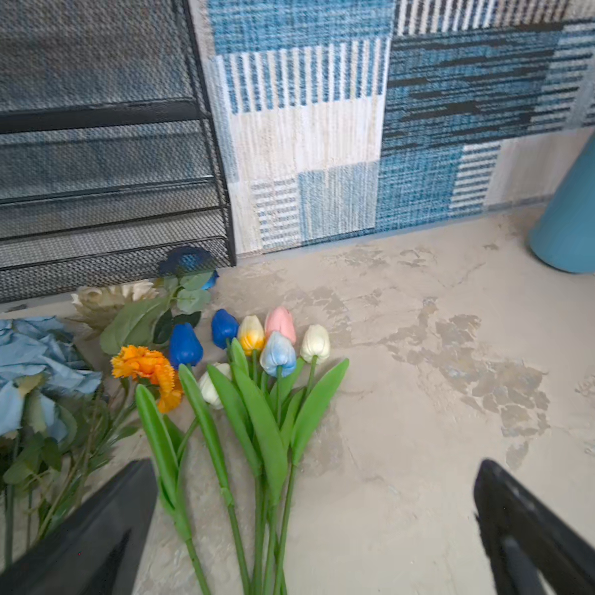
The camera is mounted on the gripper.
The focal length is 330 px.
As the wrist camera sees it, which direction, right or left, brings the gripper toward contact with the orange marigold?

left

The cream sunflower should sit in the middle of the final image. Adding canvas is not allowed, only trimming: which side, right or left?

right

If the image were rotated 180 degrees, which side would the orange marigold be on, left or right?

right

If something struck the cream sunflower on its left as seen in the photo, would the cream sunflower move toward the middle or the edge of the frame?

the middle

